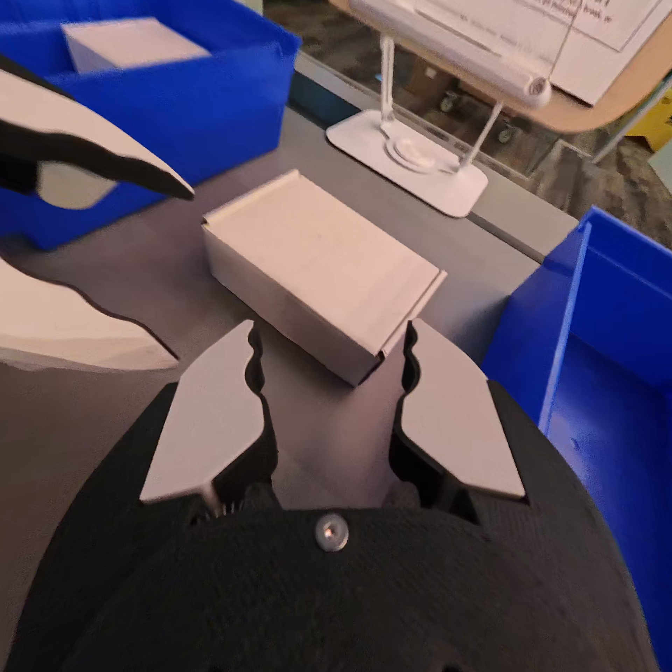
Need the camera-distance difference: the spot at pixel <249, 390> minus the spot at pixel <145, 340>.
Around -2.1 cm.
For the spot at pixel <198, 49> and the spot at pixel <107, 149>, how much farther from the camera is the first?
Around 17.7 cm.
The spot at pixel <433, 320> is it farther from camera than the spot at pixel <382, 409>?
Yes.
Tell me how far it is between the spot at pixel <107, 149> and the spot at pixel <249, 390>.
Around 13.5 cm.
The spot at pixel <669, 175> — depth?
Around 299.3 cm.
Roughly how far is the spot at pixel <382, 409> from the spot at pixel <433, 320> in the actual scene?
Around 10.9 cm.
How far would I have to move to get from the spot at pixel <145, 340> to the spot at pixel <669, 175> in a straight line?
Around 492.9 cm.
